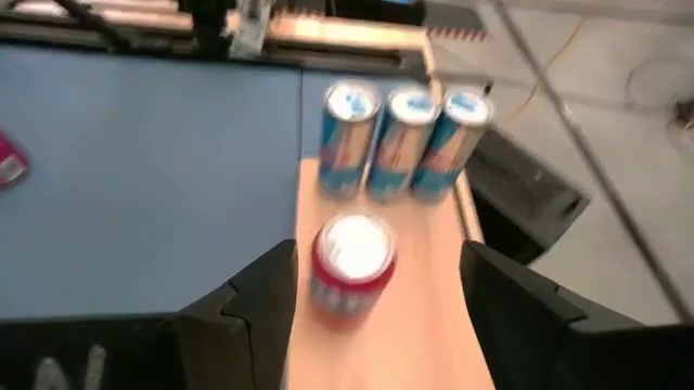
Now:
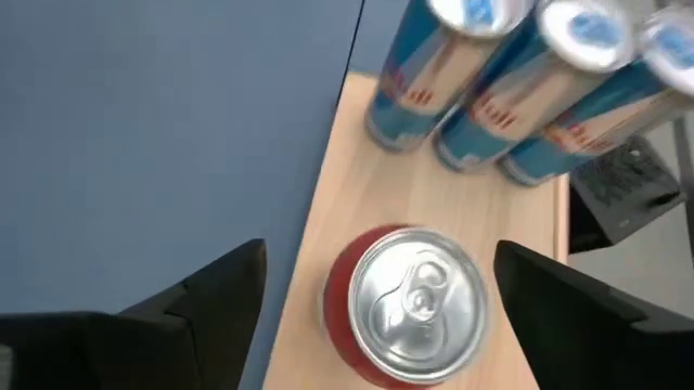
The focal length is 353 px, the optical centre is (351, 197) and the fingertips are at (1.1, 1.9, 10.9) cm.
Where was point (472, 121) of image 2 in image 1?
[380, 167]
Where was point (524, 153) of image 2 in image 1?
[422, 181]
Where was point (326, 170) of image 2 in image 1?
[300, 220]
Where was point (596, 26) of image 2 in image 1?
[420, 102]
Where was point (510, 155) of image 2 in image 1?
[415, 185]
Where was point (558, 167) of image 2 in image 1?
[443, 183]
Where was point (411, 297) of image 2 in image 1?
[358, 248]
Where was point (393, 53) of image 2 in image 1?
[321, 141]
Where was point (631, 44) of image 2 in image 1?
[439, 107]
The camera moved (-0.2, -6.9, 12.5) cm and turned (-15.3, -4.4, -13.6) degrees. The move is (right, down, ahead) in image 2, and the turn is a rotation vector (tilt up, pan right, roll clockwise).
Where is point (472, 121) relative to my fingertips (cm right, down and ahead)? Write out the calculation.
Match in image 1: (380, 167)
Lens distortion: small
With the camera's turn undone = (380, 167) rotated by (15.3, 4.4, 13.6) degrees = (428, 79)
Disparity in x = 428 − 472 = -44 px
Pixels from centre = 428 − 351 = 77 px
Depth = (focal length × move right − pixels from centre × move ahead) ÷ disparity = (353 × (-0.2) − 77 × 12.5) ÷ (-44) = (-70.6 − 962.5) ÷ (-44) = -1033.1 ÷ (-44) = 23.5 cm
Right of the camera = (x − centre x) × depth ÷ focal length = (472 − 351) × 23.5 ÷ 353 = 8.1 cm
Down from the camera = (y − centre y) × depth ÷ focal length = (121 − 197) × 23.5 ÷ 353 = -5.1 cm
From the fingertips = (right, down, depth) − fingertips = (8.1, -5.1, 23.5) − (1.1, 1.9, 10.9) = (7.0, -7.0, 12.6) cm
Between the fingers? no
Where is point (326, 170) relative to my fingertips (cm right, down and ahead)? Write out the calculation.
Match in image 1: (300, 220)
Lens distortion: small
With the camera's turn undone = (300, 220) rotated by (15.3, 4.4, 13.6) degrees = (334, 116)
Disparity in y = 116 − 170 = -54 px
Pixels from centre = 116 − 197 = -81 px
Depth = (focal length × move down − pixels from centre × move ahead) ÷ disparity = (353 × (-6.9) − (-81) × 12.5) ÷ (-54) = (-2435.7 − (-1012.5)) ÷ (-54) = -1423.2 ÷ (-54) = 26.4 cm
Right of the camera = (x − centre x) × depth ÷ focal length = (326 − 351) × 26.4 ÷ 353 = -1.9 cm
Down from the camera = (y − centre y) × depth ÷ focal length = (170 − 197) × 26.4 ÷ 353 = -2.0 cm
From the fingertips = (right, down, depth) − fingertips = (-1.9, -2.0, 26.4) − (1.1, 1.9, 10.9) = (-3.0, -3.9, 15.5) cm
Between the fingers? no
